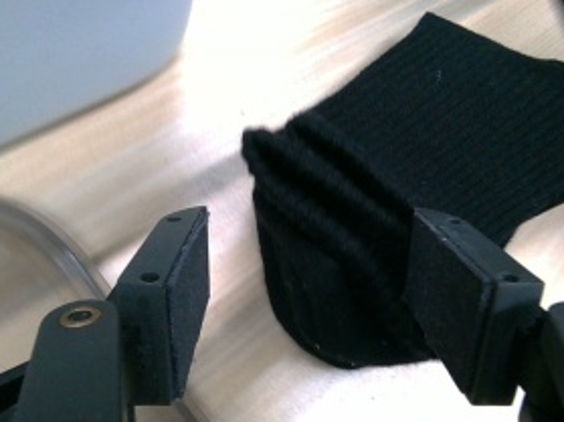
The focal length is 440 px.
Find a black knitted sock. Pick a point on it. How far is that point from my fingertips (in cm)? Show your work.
Where the fingertips would meet: at (318, 250), depth ≈ 11.2 cm
Black knitted sock: at (474, 132), depth ≈ 15.0 cm
Ahead = object depth - fingertip depth = 15.0 - 11.2 = 3.8 cm
Right of the fingertips ≈ 5.7 cm
Down from the fingertips ≈ -4.0 cm
Straight-line distance = √(ahead² + right² + down²) = √(3.8² + 5.7² + (-4.0)²) = 7.9 cm
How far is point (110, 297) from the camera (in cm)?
7.4
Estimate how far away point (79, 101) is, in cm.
13.3
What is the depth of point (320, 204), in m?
0.141
